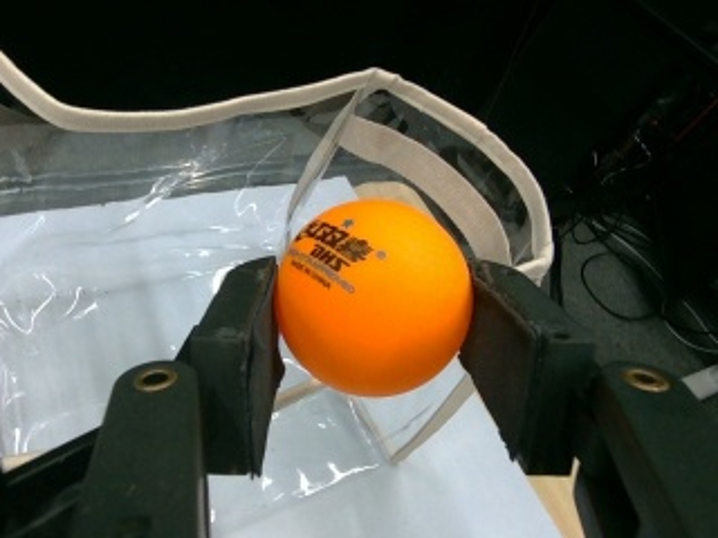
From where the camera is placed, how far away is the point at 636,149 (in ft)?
5.46

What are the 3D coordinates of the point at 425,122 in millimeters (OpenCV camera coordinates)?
(39, -87, 291)

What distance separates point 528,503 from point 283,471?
18.8 centimetres

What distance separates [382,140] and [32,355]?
0.898ft

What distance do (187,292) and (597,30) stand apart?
4.067ft

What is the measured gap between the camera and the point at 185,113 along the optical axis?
0.20 metres

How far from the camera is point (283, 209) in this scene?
1.541ft

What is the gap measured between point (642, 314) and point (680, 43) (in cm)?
91.7

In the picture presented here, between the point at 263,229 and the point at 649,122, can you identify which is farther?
the point at 649,122

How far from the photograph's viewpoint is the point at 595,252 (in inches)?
65.96

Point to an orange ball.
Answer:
[373, 297]

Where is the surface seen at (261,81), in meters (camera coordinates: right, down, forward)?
(-0.238, -0.454, 1.166)

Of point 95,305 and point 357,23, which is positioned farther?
point 357,23

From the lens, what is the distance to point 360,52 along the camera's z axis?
1.27 metres

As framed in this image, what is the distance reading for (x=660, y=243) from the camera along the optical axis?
65.51 inches

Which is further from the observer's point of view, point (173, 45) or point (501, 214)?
point (173, 45)

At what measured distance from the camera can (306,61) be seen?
119.5 centimetres

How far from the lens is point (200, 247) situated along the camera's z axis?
412 millimetres
